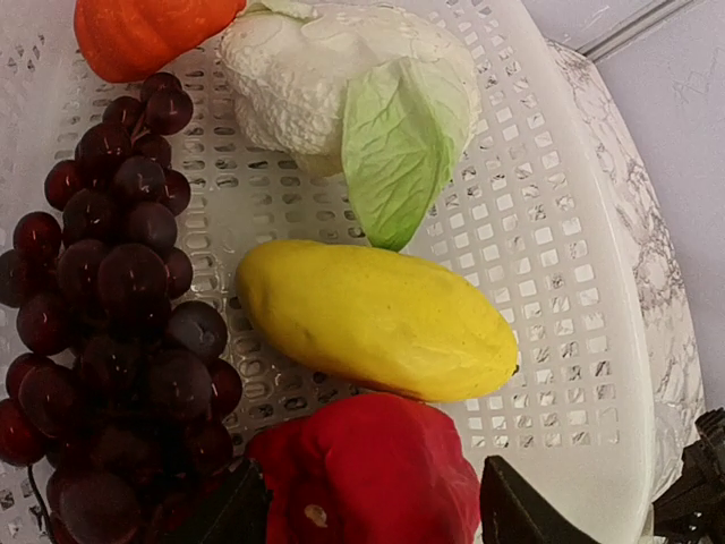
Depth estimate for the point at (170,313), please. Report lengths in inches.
4.0
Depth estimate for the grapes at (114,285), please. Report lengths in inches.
3.4
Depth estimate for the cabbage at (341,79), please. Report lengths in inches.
4.5
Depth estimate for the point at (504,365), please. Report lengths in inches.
5.8
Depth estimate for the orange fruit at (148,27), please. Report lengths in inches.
4.2
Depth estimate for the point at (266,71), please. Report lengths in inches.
4.7
